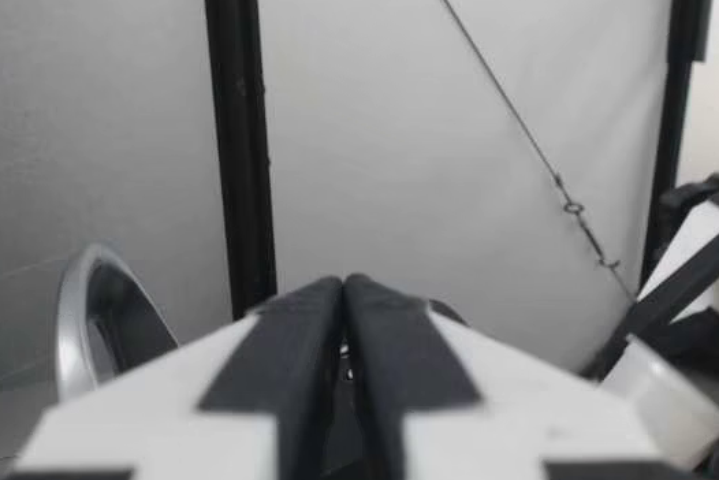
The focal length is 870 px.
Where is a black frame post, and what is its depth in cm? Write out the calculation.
Position in the image: (235, 125)
Opposite edges: (216, 125), (266, 122)
Size in pixels = sqrt((266 - 216)^2 + (125 - 122)^2) = 50 px
Physical size: about 2.6 cm
Distance from the camera = focal length * physical size / size in pixels = 870 * 2.6 / 50 = 45.2 cm
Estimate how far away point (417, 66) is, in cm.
53.9
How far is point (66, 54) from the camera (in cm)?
37.6
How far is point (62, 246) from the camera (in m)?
0.400
